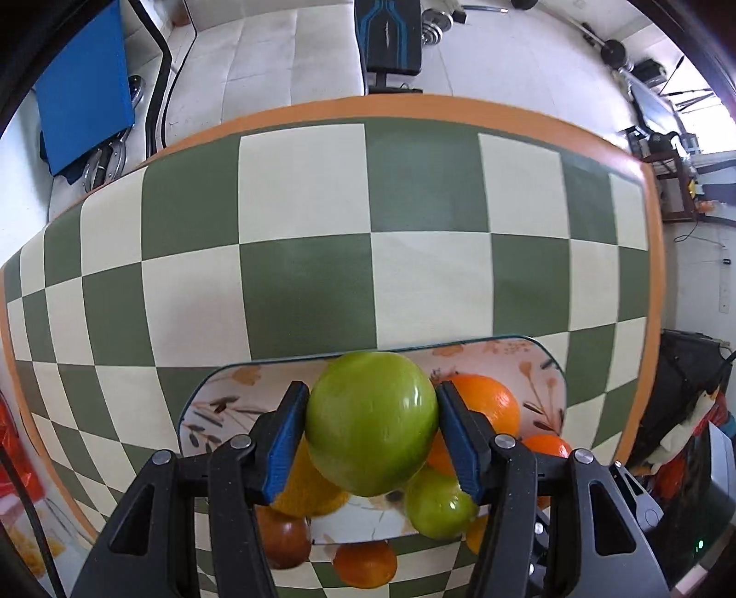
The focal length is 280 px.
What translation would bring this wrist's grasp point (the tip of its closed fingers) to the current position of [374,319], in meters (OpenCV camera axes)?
(0.003, -0.030, 0.041)

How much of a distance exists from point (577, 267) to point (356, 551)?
0.30 m

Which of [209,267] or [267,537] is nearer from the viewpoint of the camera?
[267,537]

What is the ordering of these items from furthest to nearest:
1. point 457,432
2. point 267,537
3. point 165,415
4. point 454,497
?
point 165,415
point 454,497
point 267,537
point 457,432

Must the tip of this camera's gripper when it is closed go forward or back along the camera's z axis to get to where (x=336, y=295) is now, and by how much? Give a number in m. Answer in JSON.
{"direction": "forward", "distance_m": 0.036}

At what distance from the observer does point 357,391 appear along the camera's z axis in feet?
0.32

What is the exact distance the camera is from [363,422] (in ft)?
0.30

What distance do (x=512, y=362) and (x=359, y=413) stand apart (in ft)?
0.41

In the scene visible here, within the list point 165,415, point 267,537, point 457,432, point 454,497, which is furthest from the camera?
point 165,415

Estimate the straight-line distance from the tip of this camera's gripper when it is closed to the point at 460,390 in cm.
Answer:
5.0

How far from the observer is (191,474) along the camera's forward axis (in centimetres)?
6.2

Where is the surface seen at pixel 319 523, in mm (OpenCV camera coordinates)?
(-40, 166, 174)

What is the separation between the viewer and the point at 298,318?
0.17m

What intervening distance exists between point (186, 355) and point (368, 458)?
14.4 centimetres

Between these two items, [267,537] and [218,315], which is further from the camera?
[218,315]

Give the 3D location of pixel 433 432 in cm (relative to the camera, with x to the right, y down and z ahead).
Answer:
(2.5, 4.7, 10.3)

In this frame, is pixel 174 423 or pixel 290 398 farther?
pixel 174 423

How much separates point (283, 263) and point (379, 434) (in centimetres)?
11.3

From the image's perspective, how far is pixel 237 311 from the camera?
161 mm

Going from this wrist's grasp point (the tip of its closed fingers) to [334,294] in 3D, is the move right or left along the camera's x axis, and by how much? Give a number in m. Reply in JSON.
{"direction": "left", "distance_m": 0.021}

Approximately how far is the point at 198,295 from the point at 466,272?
173 mm

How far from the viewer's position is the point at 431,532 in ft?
0.47

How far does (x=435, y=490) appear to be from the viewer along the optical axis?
0.15 m

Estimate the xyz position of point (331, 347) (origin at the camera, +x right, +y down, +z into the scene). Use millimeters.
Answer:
(-23, 22, 171)

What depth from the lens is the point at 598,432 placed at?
0.22 metres

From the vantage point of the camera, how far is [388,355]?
11.3cm

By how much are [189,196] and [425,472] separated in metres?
0.23
